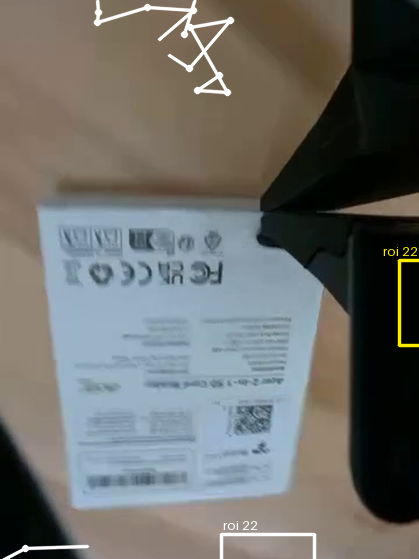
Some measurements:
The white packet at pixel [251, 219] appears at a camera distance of 11 centimeters.
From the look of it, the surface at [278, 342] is 13 centimeters from the camera.
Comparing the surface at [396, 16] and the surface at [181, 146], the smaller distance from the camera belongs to the surface at [396, 16].
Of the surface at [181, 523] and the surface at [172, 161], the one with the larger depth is the surface at [181, 523].
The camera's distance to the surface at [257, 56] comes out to 10 centimeters.
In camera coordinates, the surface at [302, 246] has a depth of 8 centimeters.
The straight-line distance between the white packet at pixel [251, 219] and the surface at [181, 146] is 3 centimeters.
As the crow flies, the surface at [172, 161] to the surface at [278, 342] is 7 centimeters.
